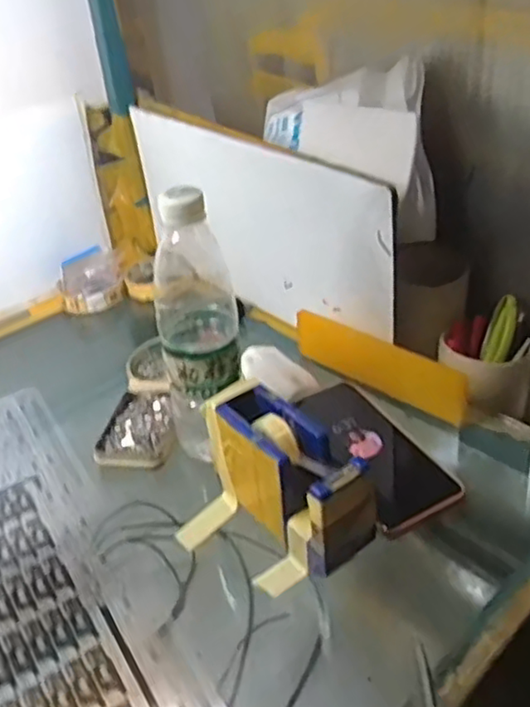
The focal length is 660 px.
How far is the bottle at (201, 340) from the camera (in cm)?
51.8
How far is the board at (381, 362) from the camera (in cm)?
61.3
